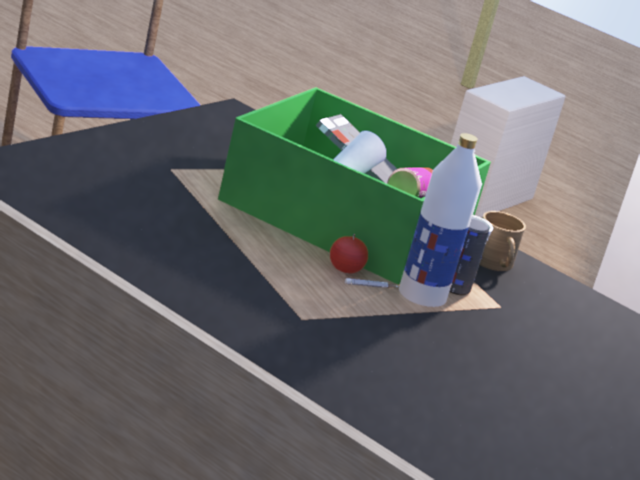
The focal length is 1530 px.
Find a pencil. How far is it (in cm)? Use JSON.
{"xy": [369, 283], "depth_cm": 271.7}
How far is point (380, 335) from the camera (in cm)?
257.1
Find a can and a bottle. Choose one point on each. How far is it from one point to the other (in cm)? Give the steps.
Can: at (470, 258), depth: about 273.7 cm
Bottle: at (442, 226), depth: about 263.8 cm
Gap across the image: about 8.1 cm
Depth gap = 273.7 - 263.8 = 9.9 cm
Total distance = sqrt(gap across the image^2 + depth gap^2) = sqrt(8.1^2 + 9.9^2) = 12.8 cm
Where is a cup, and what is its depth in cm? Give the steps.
Location: (363, 152)
Edge pixels: (351, 143), (374, 166)
Size in pixels = sqrt((374 - 351)^2 + (166 - 143)^2) = 33 px
Actual size: about 6.1 cm
Depth = focal length * actual size / size in pixels = 1530 * 6.1 / 33 = 282.8 cm
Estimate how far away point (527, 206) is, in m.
5.29
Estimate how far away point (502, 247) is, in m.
2.89
